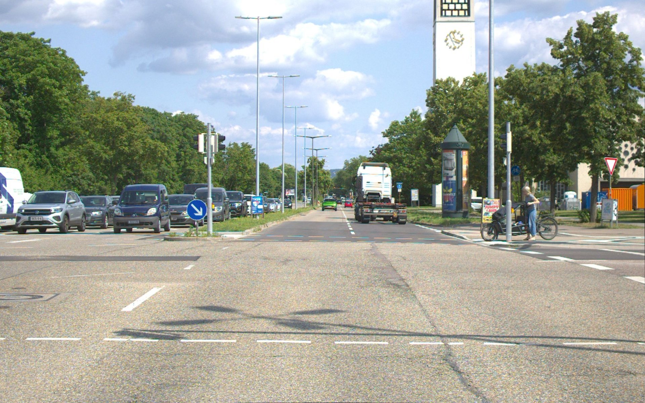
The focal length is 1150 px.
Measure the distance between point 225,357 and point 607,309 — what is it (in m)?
5.56

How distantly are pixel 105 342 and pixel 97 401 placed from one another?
8.96 feet

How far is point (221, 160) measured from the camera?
3559 cm

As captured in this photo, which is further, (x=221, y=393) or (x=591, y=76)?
(x=591, y=76)

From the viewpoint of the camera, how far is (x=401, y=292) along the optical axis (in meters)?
15.3

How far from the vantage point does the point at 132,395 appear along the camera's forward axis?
26.5 ft

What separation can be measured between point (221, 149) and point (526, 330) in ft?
81.3

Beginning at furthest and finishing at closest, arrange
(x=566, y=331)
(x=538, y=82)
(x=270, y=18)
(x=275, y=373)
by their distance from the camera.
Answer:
(x=538, y=82)
(x=270, y=18)
(x=566, y=331)
(x=275, y=373)

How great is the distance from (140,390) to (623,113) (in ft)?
153

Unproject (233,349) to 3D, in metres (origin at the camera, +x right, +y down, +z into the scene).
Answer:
(-0.76, 1.33, 10.20)

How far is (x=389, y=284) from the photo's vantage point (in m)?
16.5

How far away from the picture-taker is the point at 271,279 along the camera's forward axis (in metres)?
17.1

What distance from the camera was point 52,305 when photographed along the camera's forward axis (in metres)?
13.4

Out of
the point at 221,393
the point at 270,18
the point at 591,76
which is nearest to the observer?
the point at 221,393

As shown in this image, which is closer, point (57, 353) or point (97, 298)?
point (57, 353)

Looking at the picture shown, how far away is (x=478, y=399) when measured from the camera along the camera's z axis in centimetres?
804

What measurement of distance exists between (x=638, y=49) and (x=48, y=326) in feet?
152

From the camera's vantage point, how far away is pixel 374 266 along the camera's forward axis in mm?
20081

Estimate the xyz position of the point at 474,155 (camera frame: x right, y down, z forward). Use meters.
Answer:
(8.58, -2.33, 64.25)

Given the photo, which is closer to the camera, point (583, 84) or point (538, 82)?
point (583, 84)

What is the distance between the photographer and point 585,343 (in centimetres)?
1079

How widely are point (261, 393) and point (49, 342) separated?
3.06 metres

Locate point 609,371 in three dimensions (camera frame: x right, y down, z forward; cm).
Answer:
(230, 137, 913)
